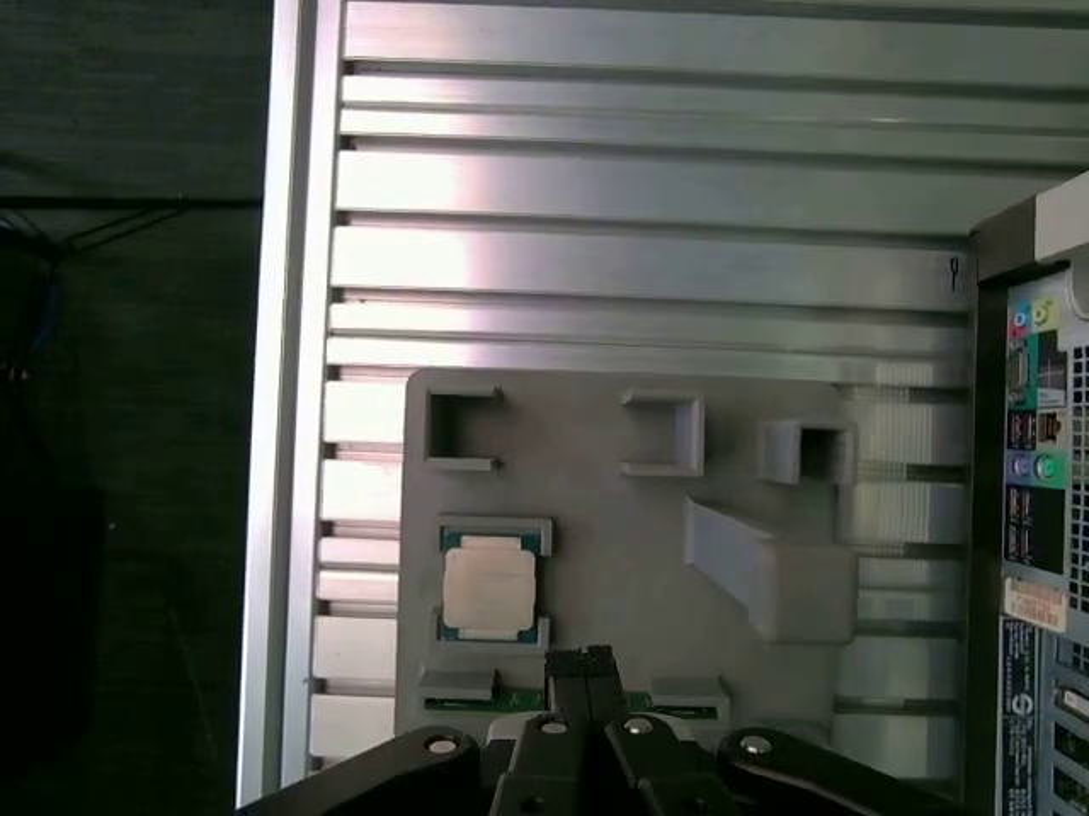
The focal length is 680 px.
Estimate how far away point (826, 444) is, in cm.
31.4
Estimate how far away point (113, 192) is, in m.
1.23
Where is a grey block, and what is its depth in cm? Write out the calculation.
Pixel: (795, 587)
Edges: (753, 624), (779, 539)
Apparent size = √((779 − 753)² + (624 − 539)²) = 89 px
Real size ≈ 2.7 cm
Distance from the camera = focal length × real size / apparent size = 680 × 2.7 / 89 = 20.6 cm
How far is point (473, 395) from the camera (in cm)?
32.5
